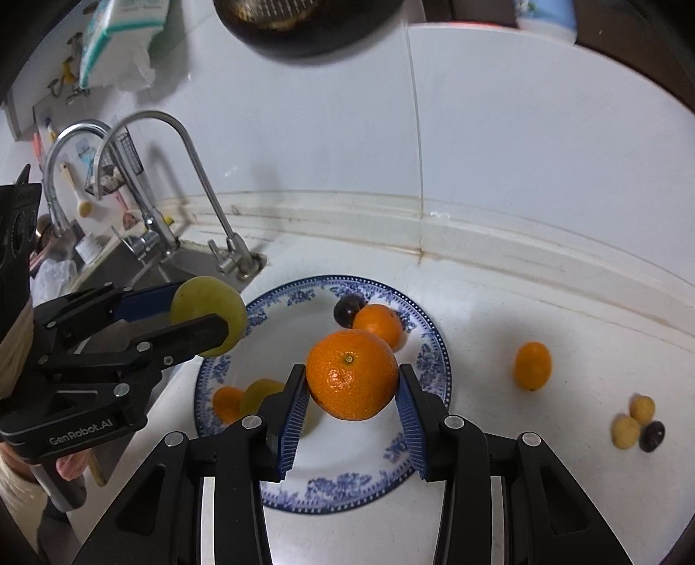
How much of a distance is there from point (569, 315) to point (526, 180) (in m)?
0.14

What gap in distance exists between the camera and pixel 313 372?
10.4 centimetres

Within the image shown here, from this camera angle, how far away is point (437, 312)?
23.9 centimetres

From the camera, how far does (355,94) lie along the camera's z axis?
0.709 feet

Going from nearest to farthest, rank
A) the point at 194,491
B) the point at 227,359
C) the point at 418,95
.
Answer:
the point at 194,491, the point at 418,95, the point at 227,359

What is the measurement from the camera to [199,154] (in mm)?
375

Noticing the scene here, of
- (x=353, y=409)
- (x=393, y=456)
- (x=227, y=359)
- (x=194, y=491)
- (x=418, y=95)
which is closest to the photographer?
(x=194, y=491)

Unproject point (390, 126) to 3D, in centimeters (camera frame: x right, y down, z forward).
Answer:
(4.0, -15.1, 22.7)

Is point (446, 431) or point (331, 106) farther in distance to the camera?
point (331, 106)

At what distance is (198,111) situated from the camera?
30.5 centimetres

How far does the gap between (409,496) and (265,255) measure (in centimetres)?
32.5

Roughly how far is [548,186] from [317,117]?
0.24 m

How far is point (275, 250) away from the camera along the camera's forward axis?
0.36 meters

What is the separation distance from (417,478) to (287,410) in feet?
0.40

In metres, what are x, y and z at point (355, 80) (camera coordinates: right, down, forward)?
(0.007, -0.194, 0.205)

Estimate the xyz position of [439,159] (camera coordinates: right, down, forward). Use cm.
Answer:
(8.6, -11.9, 22.9)

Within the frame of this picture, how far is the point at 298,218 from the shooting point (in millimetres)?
359

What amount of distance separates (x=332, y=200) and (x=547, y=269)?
26.2cm

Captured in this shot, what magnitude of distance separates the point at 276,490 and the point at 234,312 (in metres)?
0.12

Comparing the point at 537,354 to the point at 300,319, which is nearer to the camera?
the point at 537,354

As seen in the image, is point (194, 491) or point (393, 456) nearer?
point (194, 491)

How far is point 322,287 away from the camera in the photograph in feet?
0.89

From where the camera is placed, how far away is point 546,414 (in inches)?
5.73
